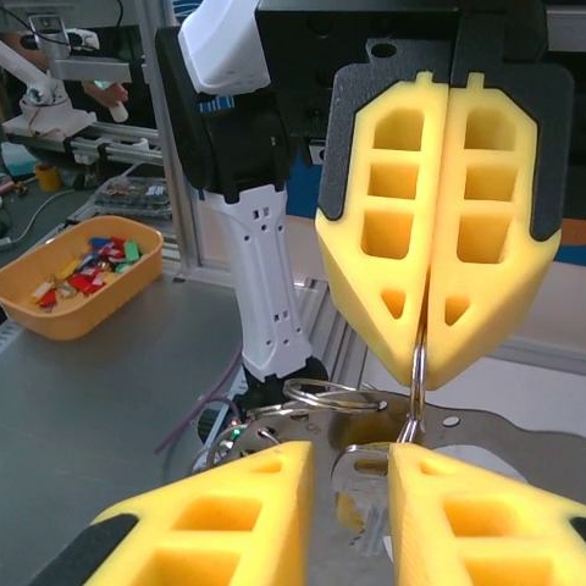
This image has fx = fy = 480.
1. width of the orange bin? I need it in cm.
24.8 cm
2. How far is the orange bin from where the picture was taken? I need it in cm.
67.1 cm
